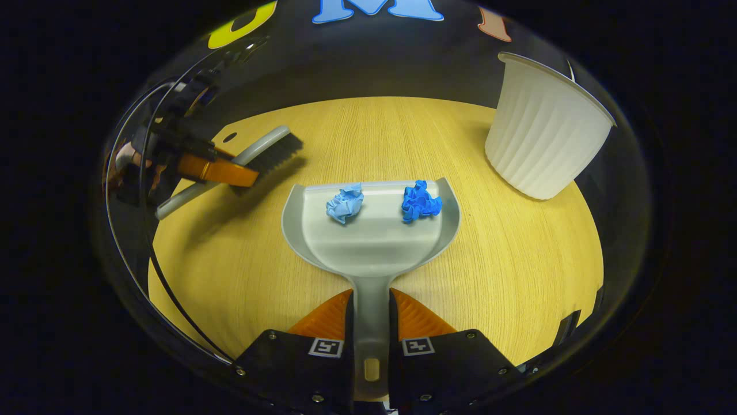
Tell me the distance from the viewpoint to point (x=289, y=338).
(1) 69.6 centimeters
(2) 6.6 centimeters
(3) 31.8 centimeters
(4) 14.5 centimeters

(2) 6.6 centimeters

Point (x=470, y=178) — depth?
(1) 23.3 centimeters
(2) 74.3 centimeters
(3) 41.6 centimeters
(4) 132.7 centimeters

(1) 23.3 centimeters

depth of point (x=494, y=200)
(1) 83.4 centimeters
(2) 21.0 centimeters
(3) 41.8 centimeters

(2) 21.0 centimeters

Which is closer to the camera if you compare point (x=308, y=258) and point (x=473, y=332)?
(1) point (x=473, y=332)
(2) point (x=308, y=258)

(1) point (x=473, y=332)

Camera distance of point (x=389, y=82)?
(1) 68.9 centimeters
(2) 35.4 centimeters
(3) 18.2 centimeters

(2) 35.4 centimeters

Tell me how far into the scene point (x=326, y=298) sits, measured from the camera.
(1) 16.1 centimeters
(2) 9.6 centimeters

(1) 16.1 centimeters

